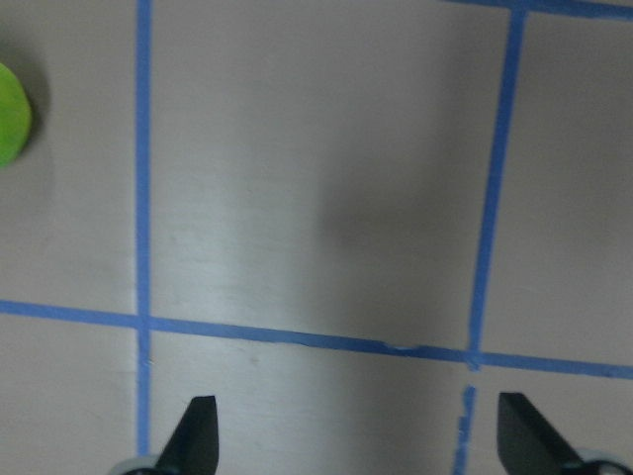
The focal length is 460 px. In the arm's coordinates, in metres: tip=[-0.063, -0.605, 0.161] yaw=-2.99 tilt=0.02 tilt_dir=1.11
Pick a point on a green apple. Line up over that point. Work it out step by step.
Green apple: pixel (14, 103)
Spot straight below the gripper: (340, 289)
Offset right in the image ≈ -0.204 m
Offset up in the image ≈ 0.130 m
Image right, in the arm's axes = (cos(yaw), sin(yaw)) = (cos(-2.99), sin(-2.99)) = (-0.989, -0.151)
Image up, in the arm's axes = (-sin(yaw), cos(yaw)) = (0.151, -0.989)
Move = offset right × image right + offset up × image up = -0.204 × (-0.989, -0.151) + 0.130 × (0.151, -0.989) = (0.221, -0.098) m
Target = tip + move = (-0.063, -0.605) + (0.221, -0.098) = (0.158, -0.703) m
Distance to move = √(0.221² + (-0.098)²) = 0.242 m
Already lined up (within 0.02 m)? 0.242 ≥ 0.02, so no
